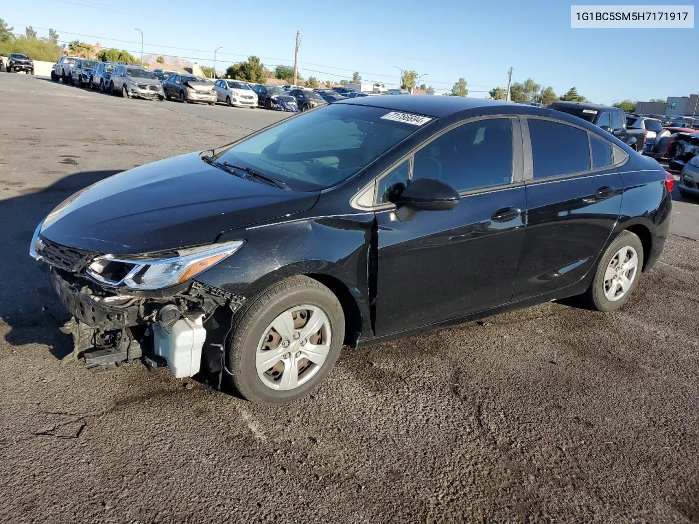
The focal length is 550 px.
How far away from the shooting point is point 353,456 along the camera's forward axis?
112 inches

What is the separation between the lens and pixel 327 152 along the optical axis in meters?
3.80

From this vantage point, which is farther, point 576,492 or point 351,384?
point 351,384

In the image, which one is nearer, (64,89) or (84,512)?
(84,512)

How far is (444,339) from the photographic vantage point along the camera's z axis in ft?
13.9

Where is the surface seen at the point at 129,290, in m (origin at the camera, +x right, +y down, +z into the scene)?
(-1.08, 0.14, 2.72)

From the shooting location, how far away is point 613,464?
2.96 metres

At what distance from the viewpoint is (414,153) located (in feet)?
11.4

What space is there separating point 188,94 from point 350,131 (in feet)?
92.5

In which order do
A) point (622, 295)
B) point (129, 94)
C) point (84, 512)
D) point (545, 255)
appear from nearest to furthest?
point (84, 512), point (545, 255), point (622, 295), point (129, 94)

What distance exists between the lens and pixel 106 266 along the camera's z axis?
111 inches

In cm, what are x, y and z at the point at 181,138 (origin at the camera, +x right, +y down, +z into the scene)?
(-398, -292, 1312)

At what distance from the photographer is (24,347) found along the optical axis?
3504 millimetres

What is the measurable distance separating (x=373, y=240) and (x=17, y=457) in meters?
2.09

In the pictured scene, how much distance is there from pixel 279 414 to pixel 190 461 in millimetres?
589

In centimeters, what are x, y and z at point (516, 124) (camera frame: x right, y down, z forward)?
(122, -100, 403)

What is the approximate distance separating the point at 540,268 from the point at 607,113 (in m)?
11.3

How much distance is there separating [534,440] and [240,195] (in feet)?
7.16

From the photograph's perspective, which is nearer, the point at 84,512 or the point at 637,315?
the point at 84,512

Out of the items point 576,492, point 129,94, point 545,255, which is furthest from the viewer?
point 129,94

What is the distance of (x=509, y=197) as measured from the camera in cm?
382

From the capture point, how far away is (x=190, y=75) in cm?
3028

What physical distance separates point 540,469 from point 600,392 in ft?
3.52
